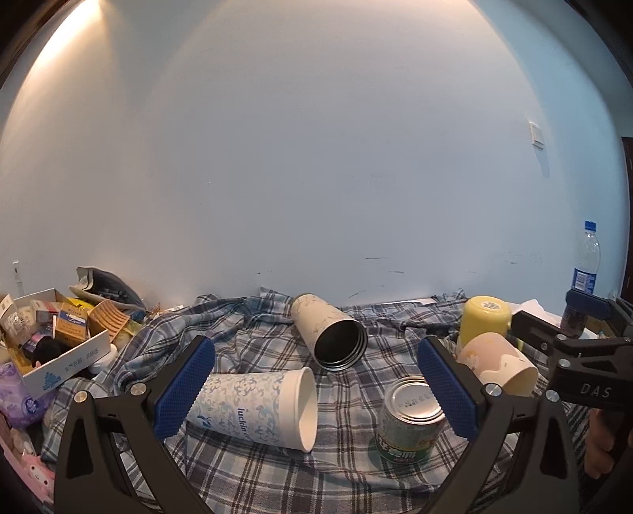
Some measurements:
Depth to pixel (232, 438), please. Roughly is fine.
I'd estimate 0.20m.
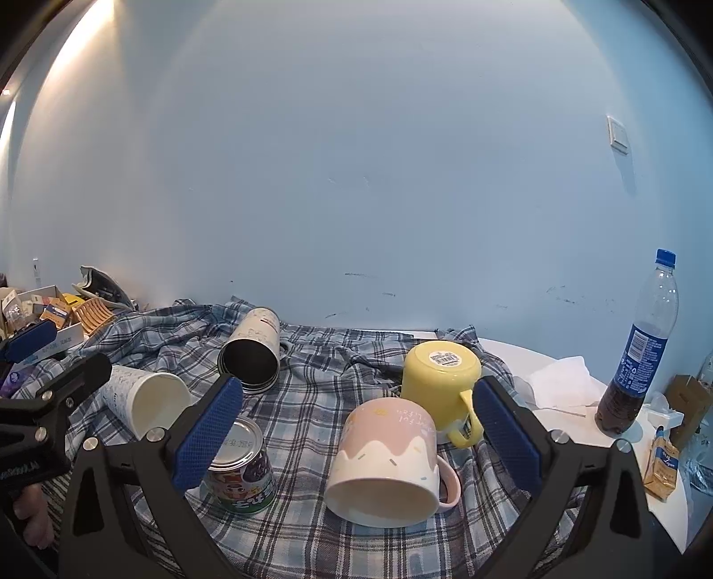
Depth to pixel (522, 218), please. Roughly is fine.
I'd estimate 0.46m.
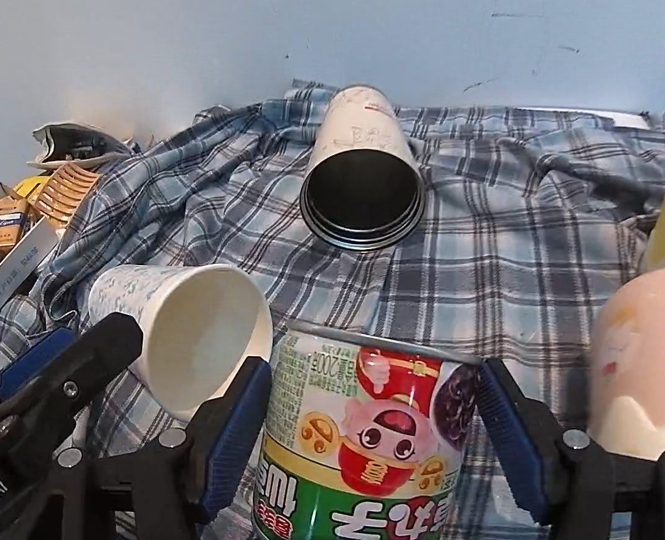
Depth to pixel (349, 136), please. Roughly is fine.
I'd estimate 0.23m.
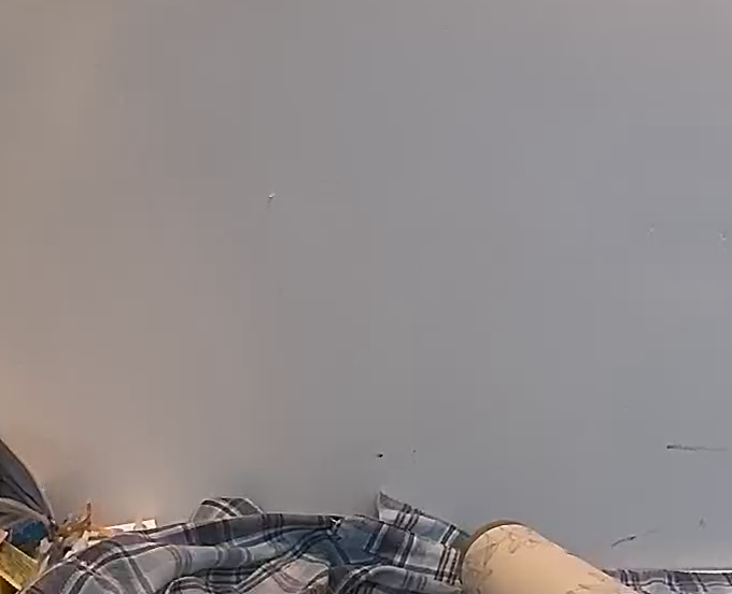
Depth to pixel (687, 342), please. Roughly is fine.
I'd estimate 0.49m.
